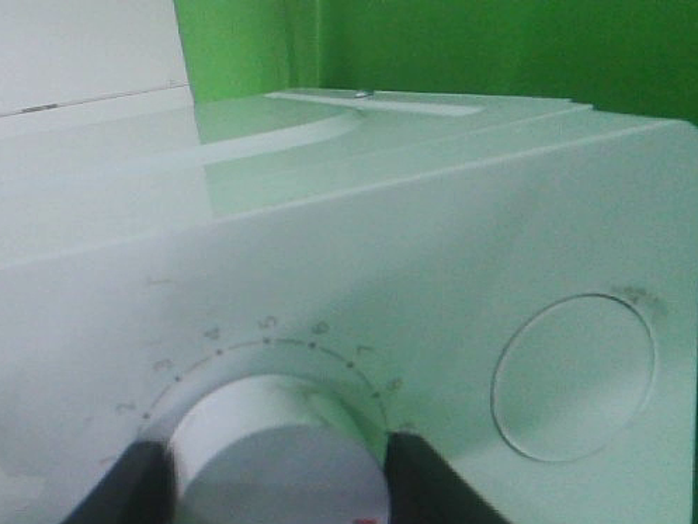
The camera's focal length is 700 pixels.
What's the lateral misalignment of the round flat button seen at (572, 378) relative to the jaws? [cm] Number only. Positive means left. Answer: -5.7
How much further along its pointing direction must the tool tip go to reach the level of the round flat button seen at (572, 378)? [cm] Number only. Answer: 1.5
